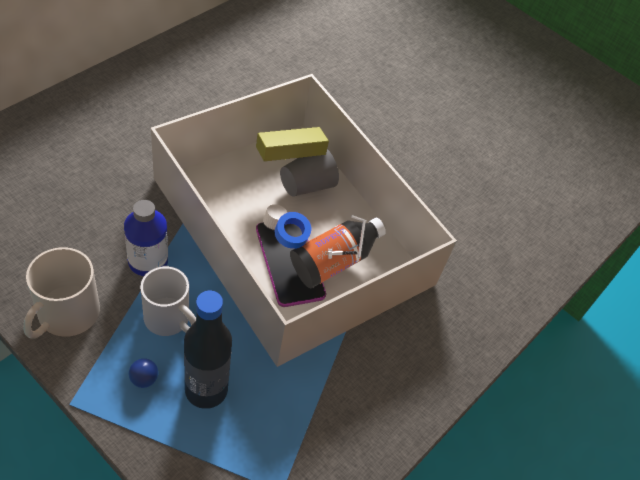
Q: How far off is the bottle located at <337, 239> from whoever took this picture (m)?
A: The camera is 1.14 m from the bottle located at <337, 239>.
Q: What's the depth to the cup located at <310, 174> (m)?
A: Its depth is about 1.24 m.
Q: Of point <109, 395> and point <181, 149>, which has the smaller depth?
A: Pretty sure it's point <109, 395>.
Q: Estimate depth: point <11, 395>. In m, please.
A: Point <11, 395> sits about 1.77 m away.
Q: the mug located at <166, 292> further than 0.5 m from cam
True or false?
A: True.
Q: Find the distance between the block located at <291, 144> and the cup located at <310, 174>. In m, please.
A: They're about 0.06 m apart.
Q: Checking: how far is the block located at <291, 144> from my camera right now (m)?
A: 1.21 m, roughly.
